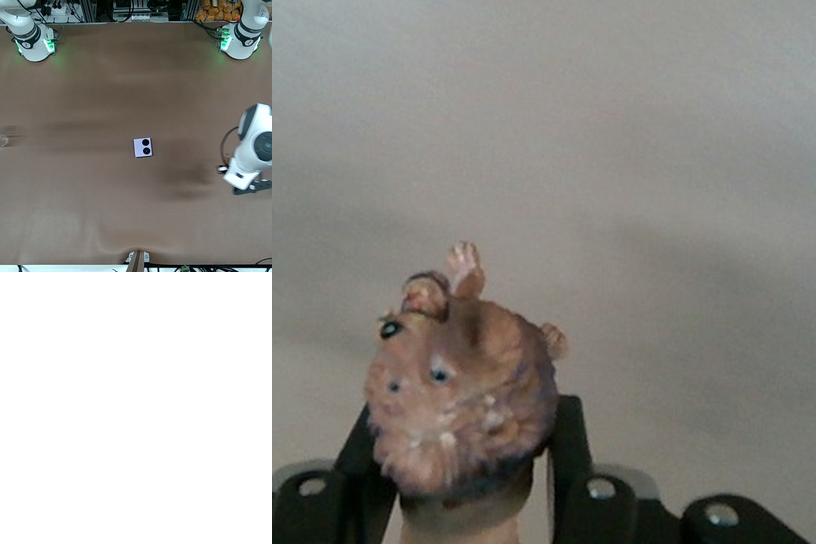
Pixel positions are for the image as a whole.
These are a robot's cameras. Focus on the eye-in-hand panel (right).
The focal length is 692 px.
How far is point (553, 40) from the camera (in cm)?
27.1
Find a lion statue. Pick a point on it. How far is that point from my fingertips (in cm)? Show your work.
Where the fingertips would meet: pixel (472, 462), depth ~ 16.4 cm
Lion statue: pixel (459, 396), depth ~ 11.5 cm
Forward = object depth - fingertip depth = 11.5 - 16.4 = -4.9 cm
Right of the fingertips ~ 0.1 cm
Down from the fingertips ~ -3.0 cm
Total distance = sqrt(forward**2 + right**2 + down**2) = sqrt((-4.9)**2 + 0.1**2 + (-3.0)**2) = 5.7 cm
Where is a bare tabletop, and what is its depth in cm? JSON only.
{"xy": [511, 34], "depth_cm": 27.2}
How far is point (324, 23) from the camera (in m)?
0.28
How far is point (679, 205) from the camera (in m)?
0.28
